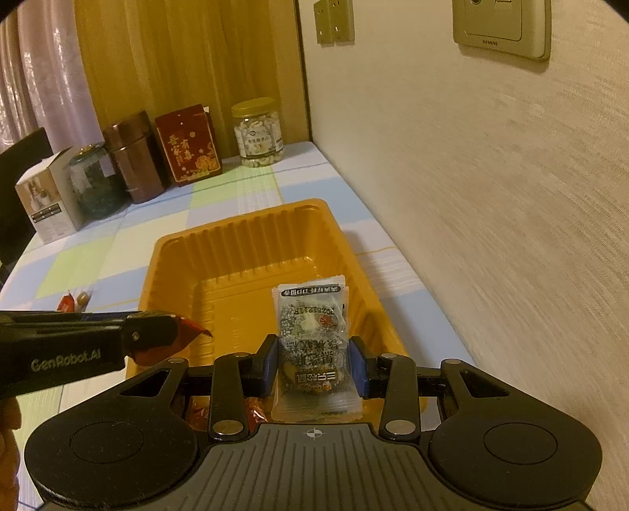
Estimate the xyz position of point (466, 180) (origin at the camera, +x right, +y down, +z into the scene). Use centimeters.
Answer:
(12.4, -7.4, 20.6)

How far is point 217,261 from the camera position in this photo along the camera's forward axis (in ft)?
1.153

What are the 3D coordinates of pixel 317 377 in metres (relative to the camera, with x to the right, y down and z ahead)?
(0.002, 0.049, 0.132)

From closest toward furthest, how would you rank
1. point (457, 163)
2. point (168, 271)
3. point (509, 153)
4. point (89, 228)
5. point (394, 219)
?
1. point (509, 153)
2. point (457, 163)
3. point (168, 271)
4. point (394, 219)
5. point (89, 228)

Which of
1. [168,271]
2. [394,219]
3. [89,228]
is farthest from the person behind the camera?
[89,228]

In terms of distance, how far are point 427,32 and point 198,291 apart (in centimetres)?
37.1

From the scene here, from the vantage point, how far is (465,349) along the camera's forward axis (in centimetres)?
25.4

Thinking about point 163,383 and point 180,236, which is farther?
point 180,236

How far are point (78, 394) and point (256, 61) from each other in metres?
0.696

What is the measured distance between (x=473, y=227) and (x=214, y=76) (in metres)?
0.617

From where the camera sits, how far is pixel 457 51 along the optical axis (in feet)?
0.504

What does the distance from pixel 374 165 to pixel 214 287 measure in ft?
0.882

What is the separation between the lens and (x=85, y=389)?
0.250 m

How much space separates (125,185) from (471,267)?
0.680m

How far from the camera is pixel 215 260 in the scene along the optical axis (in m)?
0.350

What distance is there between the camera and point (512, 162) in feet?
0.495

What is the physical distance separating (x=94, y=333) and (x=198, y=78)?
2.134 feet

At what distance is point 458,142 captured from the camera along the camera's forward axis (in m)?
0.199

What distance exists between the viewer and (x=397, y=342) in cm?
19.6

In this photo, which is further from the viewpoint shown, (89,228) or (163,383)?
(89,228)

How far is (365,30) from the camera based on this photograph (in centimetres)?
26.5

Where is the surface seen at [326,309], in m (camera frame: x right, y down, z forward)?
(0.006, 0.019, 0.147)
